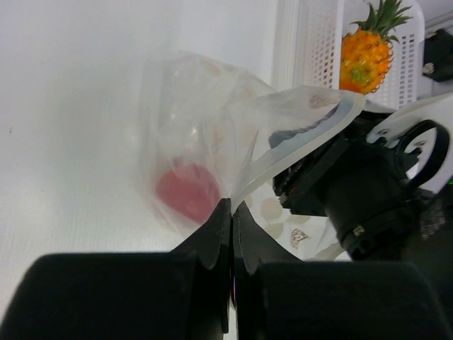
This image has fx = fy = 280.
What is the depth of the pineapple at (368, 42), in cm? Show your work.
True span ≈ 7.9 cm
Edges: (347, 34), (390, 52)
Span in pixels = √((390 − 347)² + (52 − 34)²) = 47 px
Distance = focal length × true span ÷ span in pixels = 280 × 7.9 ÷ 47 = 47.1 cm
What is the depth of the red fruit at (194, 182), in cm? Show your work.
True span ≈ 6.9 cm
Edges: (176, 211), (204, 167)
Span in pixels = √((204 − 176)² + (211 − 167)²) = 52 px
Distance = focal length × true span ÷ span in pixels = 280 × 6.9 ÷ 52 = 37.2 cm
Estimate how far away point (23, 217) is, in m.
0.283
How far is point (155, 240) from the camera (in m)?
0.357
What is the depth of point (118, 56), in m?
0.334
